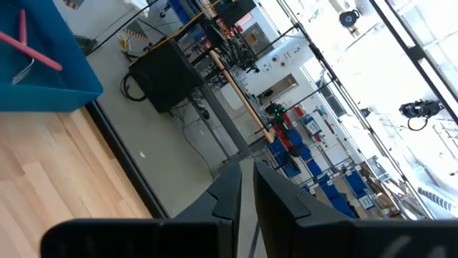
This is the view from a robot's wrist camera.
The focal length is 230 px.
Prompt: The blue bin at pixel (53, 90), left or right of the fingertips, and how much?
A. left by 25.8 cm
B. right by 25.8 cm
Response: A

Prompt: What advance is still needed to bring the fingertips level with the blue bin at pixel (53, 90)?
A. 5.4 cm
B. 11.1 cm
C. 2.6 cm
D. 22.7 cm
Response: D

